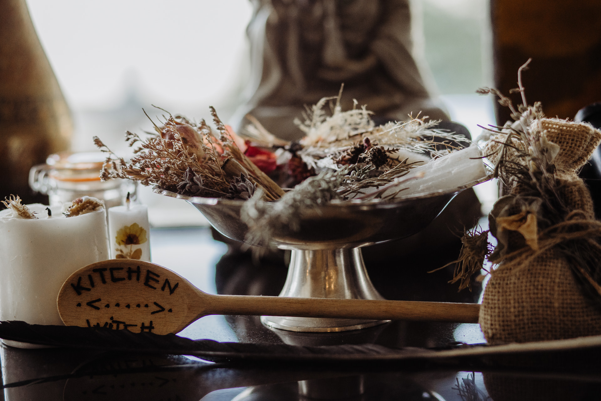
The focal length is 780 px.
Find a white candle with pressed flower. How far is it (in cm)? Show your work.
Position in the image: (129, 232)
Endpoints: (128, 194), (132, 258)
Apparent span = sqrt((132 - 128)**2 + (258 - 194)**2) = 64 px
Actual span ~ 5.1 cm
Distance from the camera = focal length * actual span / apparent span = 780 * 5.1 / 64 = 62.2 cm
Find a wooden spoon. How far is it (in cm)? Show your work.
Position in the image: (189, 304)
Endpoints: (60, 295), (478, 313)
Apparent span = sqrt((478 - 60)**2 + (313 - 295)**2) = 418 px
Actual span ~ 28.9 cm
Distance from the camera = focal length * actual span / apparent span = 780 * 28.9 / 418 = 53.9 cm
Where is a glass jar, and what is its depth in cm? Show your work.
Position in the image: (78, 179)
Endpoints: (30, 172), (135, 189)
Apparent span = sqrt((135 - 30)**2 + (189 - 172)**2) = 106 px
Actual span ~ 9.7 cm
Distance from the camera = focal length * actual span / apparent span = 780 * 9.7 / 106 = 71.4 cm
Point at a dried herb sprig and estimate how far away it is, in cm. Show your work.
Position in the image: (186, 159)
Endpoints: (96, 145), (280, 188)
Apparent span = sqrt((280 - 96)**2 + (188 - 145)**2) = 189 px
Actual span ~ 13.8 cm
Distance from the camera = focal length * actual span / apparent span = 780 * 13.8 / 189 = 57.0 cm
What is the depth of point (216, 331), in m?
0.591
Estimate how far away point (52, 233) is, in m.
0.545
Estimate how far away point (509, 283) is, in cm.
49.1
